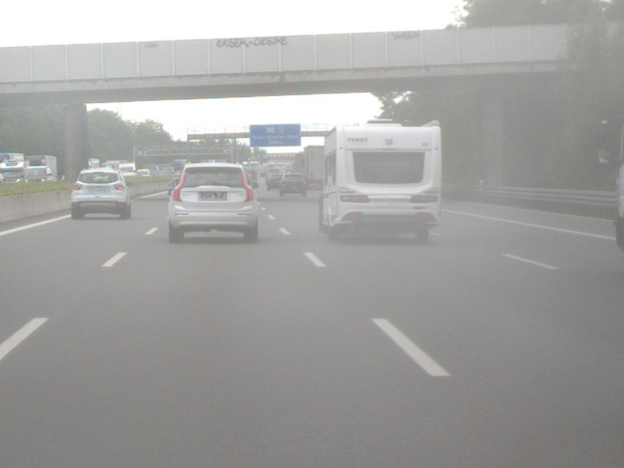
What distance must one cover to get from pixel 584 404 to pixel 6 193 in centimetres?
4764

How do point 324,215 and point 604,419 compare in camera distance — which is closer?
point 604,419

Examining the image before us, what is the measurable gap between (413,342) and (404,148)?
975 inches

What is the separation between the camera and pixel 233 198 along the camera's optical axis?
42586 mm

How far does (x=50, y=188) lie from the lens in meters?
73.9

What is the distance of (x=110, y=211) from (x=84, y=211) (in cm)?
456

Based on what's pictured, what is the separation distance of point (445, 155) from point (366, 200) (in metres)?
1.93

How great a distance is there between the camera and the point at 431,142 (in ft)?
140

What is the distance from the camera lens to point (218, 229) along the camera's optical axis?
42.7m

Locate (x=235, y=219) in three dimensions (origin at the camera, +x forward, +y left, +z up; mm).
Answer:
(42582, 1591, 301)

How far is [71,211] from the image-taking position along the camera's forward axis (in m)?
66.8

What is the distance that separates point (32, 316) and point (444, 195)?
22.4 metres

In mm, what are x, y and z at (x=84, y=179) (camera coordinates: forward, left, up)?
(65340, 7280, 1738)

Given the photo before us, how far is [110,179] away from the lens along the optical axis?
65235 millimetres

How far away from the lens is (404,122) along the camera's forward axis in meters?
43.0

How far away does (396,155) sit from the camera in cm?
4805

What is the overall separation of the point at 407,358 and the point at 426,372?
1.33m

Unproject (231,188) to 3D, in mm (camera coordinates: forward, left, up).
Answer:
(42531, 1680, 928)

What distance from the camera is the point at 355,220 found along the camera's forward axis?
42857mm
